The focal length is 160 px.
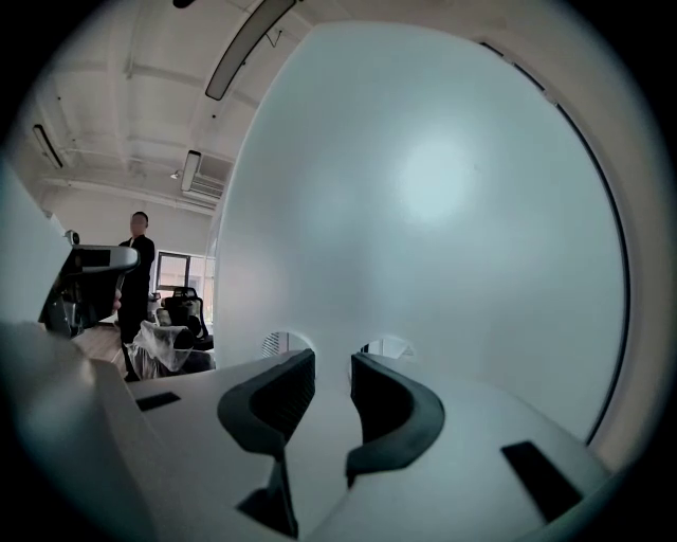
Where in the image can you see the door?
(445, 191)

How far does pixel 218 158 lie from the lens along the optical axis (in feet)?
7.881

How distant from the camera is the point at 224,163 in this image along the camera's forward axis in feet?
8.480

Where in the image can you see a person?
(136, 269)
